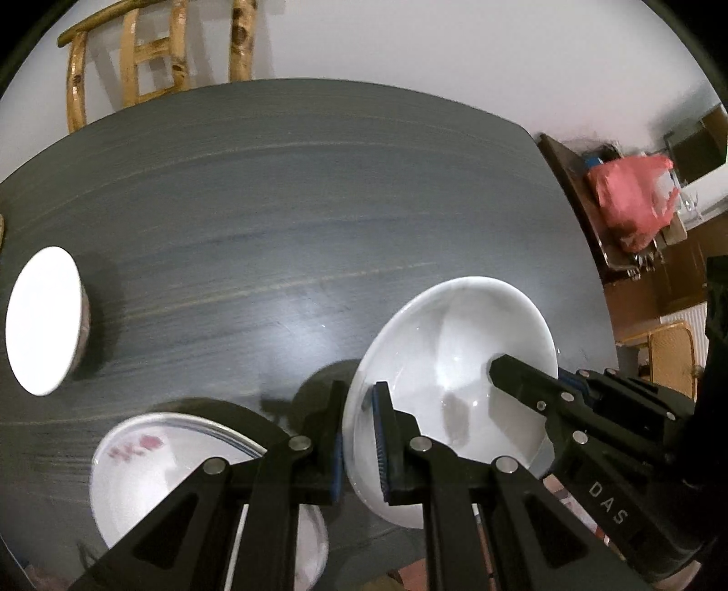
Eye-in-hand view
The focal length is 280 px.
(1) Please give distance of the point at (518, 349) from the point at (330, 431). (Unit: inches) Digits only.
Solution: 4.8
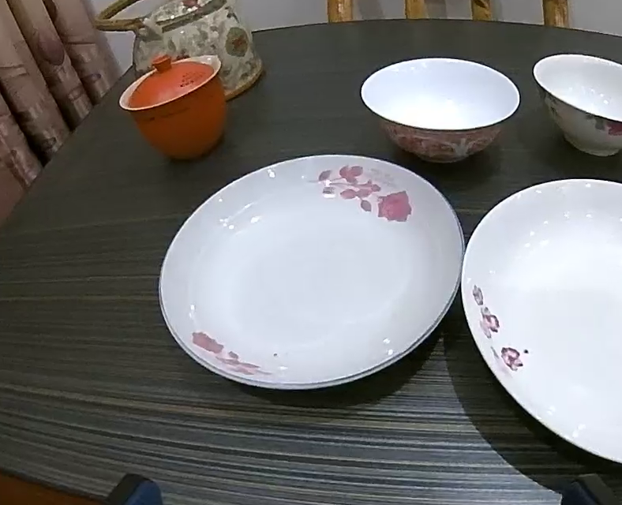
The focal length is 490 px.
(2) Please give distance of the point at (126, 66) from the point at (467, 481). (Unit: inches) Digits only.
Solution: 39.6
